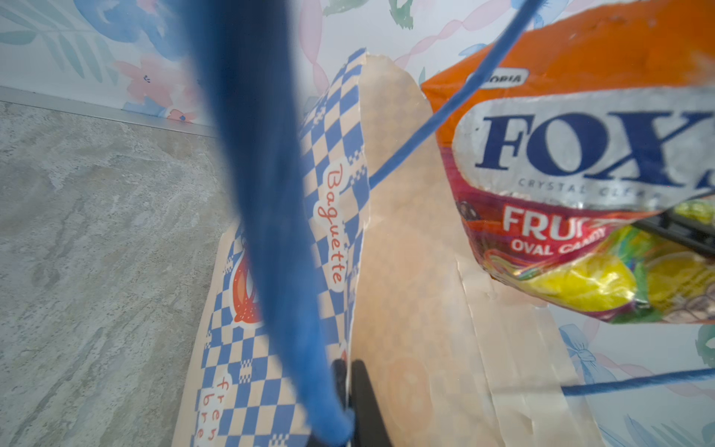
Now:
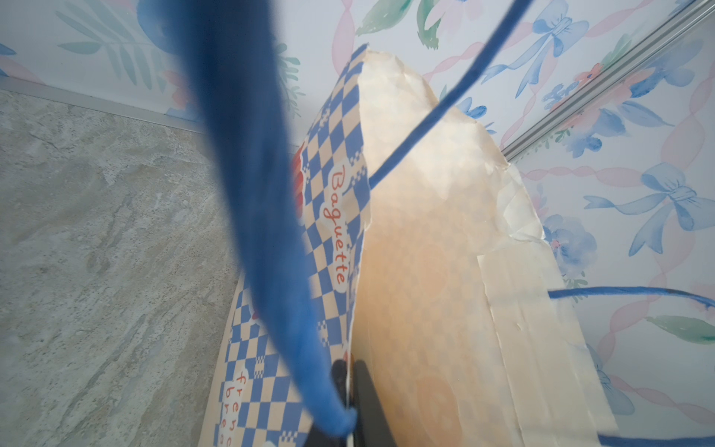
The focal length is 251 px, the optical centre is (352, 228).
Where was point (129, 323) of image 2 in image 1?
[83, 338]
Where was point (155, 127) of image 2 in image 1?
[109, 124]
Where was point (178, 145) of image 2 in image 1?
[137, 142]
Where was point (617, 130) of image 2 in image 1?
hidden
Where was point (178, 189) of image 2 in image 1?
[138, 190]
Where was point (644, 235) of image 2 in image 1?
hidden
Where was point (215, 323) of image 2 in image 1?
[183, 331]
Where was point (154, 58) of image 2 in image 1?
[100, 47]
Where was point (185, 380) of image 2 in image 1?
[150, 394]
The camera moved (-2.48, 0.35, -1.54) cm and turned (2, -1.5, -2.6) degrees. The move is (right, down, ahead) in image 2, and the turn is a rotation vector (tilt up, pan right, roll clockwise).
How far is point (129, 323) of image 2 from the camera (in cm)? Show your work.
Same point in image 1: (83, 338)
Lens distortion: small
With the camera's turn undone = (83, 338) rotated by (-2, 1.5, 2.6) degrees = (88, 333)
Parallax in x = 88 - 129 = -41 px
Pixels from centre = 88 - 352 = -264 px
Depth = (focal length * move right - pixels from centre * move ahead) / parallax = (251 * (-2.48) - (-264) * (-1.54)) / (-41) = (-622.48 - 406.56) / (-41) = -1029.04 / (-41) = 25.1 cm
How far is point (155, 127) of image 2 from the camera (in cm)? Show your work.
Same point in image 1: (109, 124)
Lens distortion: small
With the camera's turn undone = (109, 124) rotated by (-2, 1.5, 2.6) degrees = (129, 126)
Parallax in x = 129 - 155 = -26 px
Pixels from centre = 129 - 352 = -223 px
Depth = (focal length * move right - pixels from centre * move ahead) / parallax = (251 * (-2.48) - (-223) * (-1.54)) / (-26) = (-622.48 - 343.42) / (-26) = -965.9 / (-26) = 37.1 cm
